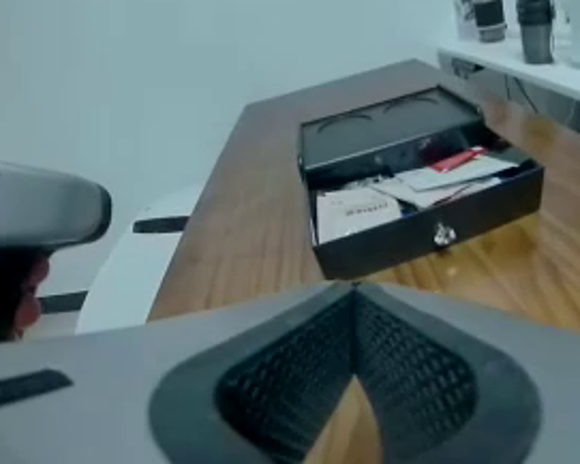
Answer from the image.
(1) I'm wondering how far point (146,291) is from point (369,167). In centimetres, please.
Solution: 71.9 centimetres or so.
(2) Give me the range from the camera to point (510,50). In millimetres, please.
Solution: It's roughly 612 millimetres from the lens.
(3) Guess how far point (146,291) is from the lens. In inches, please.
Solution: Approximately 34.2 inches.
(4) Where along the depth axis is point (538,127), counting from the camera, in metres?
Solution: 0.382 metres from the camera.
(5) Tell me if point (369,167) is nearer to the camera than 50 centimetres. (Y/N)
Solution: Y.
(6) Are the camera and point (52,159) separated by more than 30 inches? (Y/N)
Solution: Y.
